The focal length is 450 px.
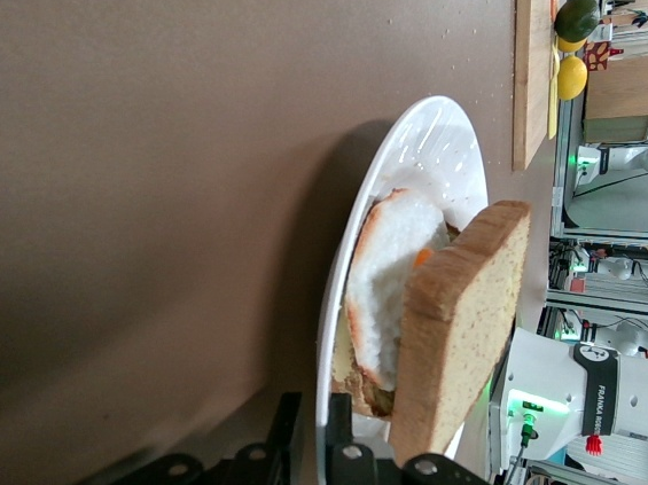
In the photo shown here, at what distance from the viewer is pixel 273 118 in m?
0.156

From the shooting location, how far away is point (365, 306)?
17.6 cm

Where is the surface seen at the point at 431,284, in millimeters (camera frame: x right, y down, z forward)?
(38, 15, 156)

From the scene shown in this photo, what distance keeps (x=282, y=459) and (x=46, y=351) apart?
0.067 meters

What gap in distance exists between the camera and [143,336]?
118 millimetres

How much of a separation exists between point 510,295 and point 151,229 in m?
0.207

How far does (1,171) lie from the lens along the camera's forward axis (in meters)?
0.089

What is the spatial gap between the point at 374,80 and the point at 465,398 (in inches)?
6.39

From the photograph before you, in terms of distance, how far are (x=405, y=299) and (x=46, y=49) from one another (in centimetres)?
12.4

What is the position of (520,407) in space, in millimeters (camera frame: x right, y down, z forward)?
(275, 232, 603)

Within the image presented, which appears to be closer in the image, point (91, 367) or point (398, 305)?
point (91, 367)

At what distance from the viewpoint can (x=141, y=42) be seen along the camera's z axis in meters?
0.112

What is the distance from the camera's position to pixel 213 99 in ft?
0.436

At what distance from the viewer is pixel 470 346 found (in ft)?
0.624

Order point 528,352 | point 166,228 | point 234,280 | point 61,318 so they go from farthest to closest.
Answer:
1. point 528,352
2. point 234,280
3. point 166,228
4. point 61,318

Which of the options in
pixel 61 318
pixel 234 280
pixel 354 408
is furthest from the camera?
pixel 354 408

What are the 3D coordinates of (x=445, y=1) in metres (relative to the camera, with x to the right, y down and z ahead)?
(0.083, -0.164, 0.300)

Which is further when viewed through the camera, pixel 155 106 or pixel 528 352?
pixel 528 352

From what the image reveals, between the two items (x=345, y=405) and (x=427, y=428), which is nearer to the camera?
(x=345, y=405)

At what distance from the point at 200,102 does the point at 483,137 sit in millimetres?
357

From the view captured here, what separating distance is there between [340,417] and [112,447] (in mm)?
64

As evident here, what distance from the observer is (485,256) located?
17.9 cm

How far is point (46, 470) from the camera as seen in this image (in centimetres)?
10.0
